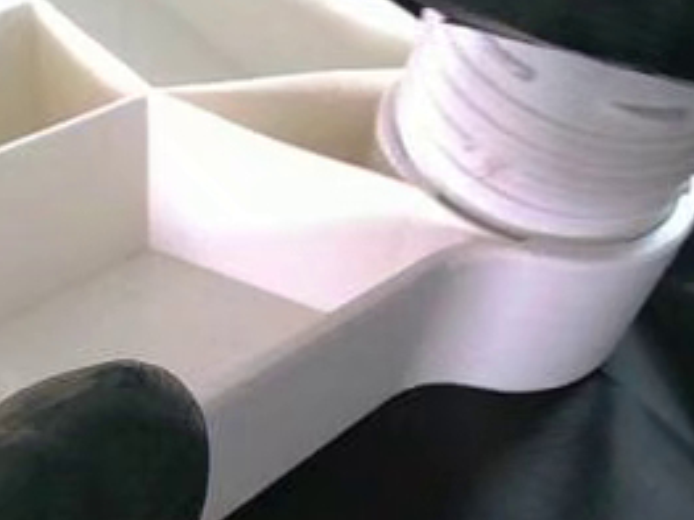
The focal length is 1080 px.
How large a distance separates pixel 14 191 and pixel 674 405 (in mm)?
138

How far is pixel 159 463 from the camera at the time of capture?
8.8cm

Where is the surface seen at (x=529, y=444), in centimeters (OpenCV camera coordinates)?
(3.7, 3.7, 21.4)

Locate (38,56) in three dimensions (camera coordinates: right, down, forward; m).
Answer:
(-0.057, -0.037, 0.207)

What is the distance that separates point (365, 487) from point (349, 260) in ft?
0.151

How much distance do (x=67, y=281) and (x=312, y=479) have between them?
58 mm

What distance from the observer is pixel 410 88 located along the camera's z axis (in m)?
0.186

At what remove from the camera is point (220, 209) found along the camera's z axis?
0.630ft

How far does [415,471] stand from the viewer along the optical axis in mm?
207

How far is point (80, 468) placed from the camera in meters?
0.077

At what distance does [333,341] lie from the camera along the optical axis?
173mm

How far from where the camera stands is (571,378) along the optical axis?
21.8 centimetres

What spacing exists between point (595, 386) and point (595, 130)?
0.079 metres

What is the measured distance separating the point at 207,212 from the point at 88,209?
20 millimetres

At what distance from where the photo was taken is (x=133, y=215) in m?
0.195

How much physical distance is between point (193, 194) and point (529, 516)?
0.283 feet

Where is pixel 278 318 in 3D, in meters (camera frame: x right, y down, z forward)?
(-0.012, 0.011, 0.194)

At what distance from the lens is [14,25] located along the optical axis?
201 mm
